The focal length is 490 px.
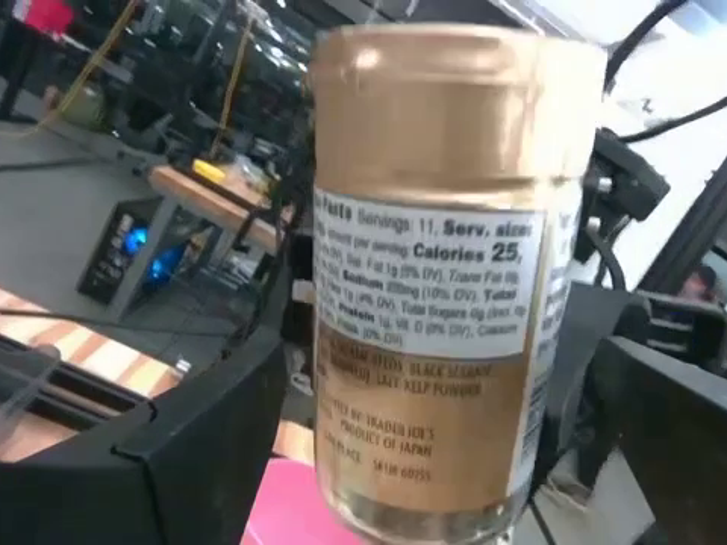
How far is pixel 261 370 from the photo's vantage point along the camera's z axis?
3.60 inches

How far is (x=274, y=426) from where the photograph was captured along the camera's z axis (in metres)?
0.10

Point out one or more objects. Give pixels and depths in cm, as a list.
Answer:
- jar (432, 273): 8.8 cm

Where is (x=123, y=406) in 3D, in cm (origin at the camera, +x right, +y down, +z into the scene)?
(-27.8, 15.6, 59.1)

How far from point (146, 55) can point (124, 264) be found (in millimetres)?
2751

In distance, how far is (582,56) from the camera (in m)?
0.08

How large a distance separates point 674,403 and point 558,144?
48 millimetres

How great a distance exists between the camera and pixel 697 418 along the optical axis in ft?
0.23

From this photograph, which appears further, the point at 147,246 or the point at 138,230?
the point at 138,230

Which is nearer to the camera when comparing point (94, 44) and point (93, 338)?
point (93, 338)

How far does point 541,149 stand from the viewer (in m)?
0.08

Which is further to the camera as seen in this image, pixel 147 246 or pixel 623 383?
pixel 147 246

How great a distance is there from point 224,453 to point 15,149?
452.6cm

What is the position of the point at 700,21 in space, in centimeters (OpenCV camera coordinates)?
(182.9, -136.4, 249.8)

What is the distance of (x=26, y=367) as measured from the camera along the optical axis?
1.698 ft

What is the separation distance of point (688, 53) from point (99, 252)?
136.09 inches

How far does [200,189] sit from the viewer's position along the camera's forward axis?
1.82 metres

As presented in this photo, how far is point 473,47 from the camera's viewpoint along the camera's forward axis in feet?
0.24
